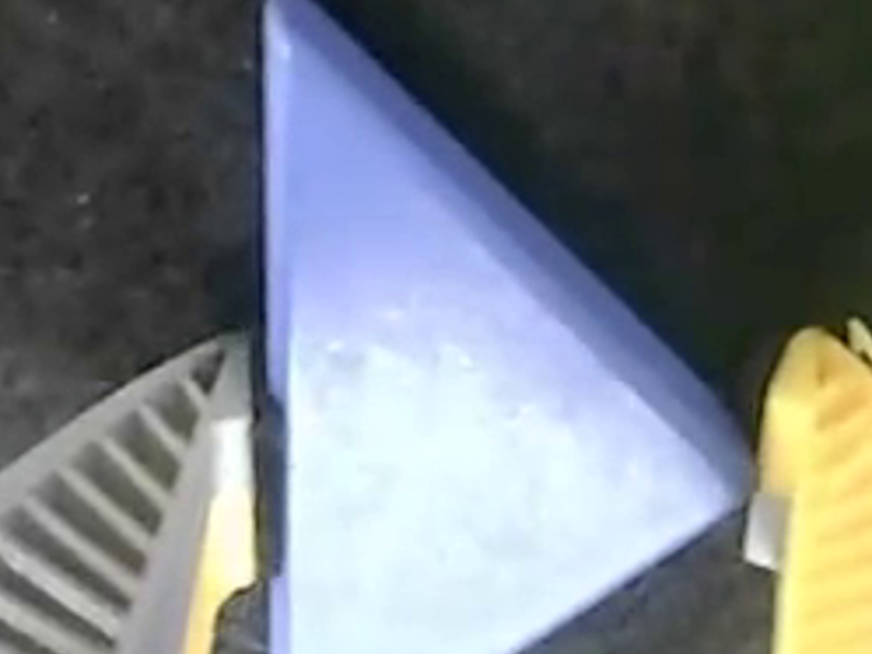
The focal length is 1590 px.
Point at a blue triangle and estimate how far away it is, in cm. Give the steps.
Location: (502, 445)
Endpoints: (274, 395), (704, 390)
Span in the image = sqrt((704 - 274)**2 + (395 - 390)**2) = 430 px
Actual span ~ 2.9 cm
Distance = focal length * actual span / span in the image = 1590 * 2.9 / 430 = 10.7 cm
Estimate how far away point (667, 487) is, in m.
0.107
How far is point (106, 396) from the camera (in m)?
0.113
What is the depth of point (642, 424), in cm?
10.6
